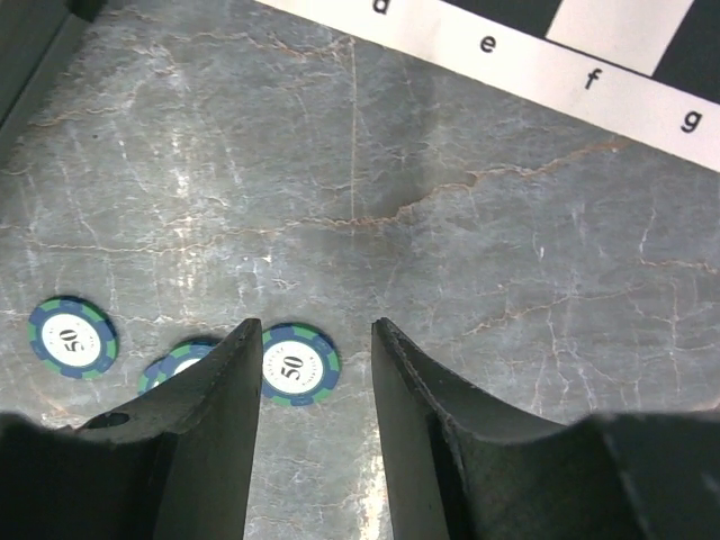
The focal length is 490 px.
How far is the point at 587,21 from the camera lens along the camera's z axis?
0.159 metres

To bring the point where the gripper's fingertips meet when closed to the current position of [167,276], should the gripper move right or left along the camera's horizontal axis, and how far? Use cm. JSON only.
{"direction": "left", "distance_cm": 6.6}

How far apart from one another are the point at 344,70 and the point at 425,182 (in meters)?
0.048

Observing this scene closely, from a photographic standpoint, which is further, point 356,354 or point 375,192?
point 356,354

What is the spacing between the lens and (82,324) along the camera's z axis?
198 mm

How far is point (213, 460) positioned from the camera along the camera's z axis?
76 mm

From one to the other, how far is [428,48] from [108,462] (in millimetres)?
155

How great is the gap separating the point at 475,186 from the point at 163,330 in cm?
14.0

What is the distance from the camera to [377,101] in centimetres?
16.9

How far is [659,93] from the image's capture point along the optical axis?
0.167m

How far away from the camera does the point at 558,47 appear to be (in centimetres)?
16.2

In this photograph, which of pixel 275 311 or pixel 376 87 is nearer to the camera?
pixel 376 87

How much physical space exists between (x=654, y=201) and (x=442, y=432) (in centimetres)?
15.7

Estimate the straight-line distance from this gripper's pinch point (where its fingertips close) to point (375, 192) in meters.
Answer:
0.059

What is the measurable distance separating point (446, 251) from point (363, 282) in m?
0.034

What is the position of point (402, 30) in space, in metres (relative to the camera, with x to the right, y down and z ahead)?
(0.013, -0.078, 0.159)

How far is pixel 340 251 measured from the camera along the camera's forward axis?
18.9 centimetres

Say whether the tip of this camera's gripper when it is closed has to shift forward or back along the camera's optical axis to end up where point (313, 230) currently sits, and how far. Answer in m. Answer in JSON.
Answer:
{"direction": "forward", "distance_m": 0.037}

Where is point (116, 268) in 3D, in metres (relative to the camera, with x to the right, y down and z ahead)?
(-0.100, -0.001, 0.192)

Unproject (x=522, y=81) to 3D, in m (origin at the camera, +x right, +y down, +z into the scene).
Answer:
(0.053, -0.062, 0.165)

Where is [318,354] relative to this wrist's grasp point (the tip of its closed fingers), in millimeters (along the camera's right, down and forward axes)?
(-4, 18, 55)

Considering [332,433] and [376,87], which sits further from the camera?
[332,433]

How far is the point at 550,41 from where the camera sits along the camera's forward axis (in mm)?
161

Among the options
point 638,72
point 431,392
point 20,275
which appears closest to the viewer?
point 431,392

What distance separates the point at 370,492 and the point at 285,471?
0.140 ft

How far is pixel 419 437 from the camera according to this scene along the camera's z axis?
76 mm

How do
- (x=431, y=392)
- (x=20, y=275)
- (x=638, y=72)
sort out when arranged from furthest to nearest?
(x=20, y=275) → (x=638, y=72) → (x=431, y=392)
